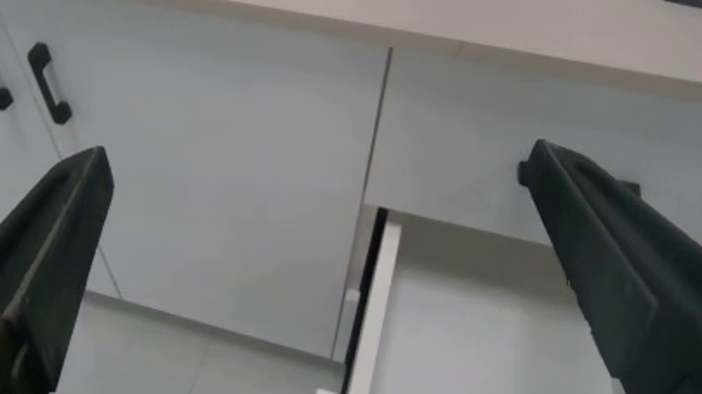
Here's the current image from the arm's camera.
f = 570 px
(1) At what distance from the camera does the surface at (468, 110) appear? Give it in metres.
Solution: about 0.511 metres
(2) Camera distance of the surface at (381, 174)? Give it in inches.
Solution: about 23.6 inches
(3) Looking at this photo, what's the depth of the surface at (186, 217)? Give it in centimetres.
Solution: about 72.9 centimetres
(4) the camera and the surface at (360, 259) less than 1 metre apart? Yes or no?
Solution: yes
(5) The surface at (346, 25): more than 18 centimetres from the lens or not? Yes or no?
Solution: yes
